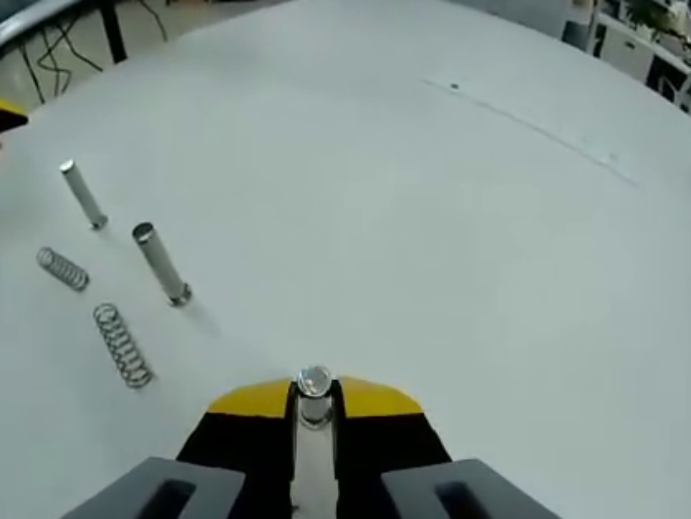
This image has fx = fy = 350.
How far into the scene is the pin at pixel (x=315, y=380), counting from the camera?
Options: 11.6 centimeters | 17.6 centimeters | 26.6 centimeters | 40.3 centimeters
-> 11.6 centimeters
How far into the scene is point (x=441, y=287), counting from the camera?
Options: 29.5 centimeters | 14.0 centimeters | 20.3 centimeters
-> 20.3 centimeters
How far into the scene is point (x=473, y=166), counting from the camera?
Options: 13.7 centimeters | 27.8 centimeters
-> 27.8 centimeters
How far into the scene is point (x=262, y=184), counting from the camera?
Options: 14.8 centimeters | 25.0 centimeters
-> 25.0 centimeters
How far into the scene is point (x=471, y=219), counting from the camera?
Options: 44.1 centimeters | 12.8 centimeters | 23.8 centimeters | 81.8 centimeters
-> 23.8 centimeters
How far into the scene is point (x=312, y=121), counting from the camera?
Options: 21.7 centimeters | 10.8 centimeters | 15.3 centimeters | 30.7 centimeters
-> 30.7 centimeters
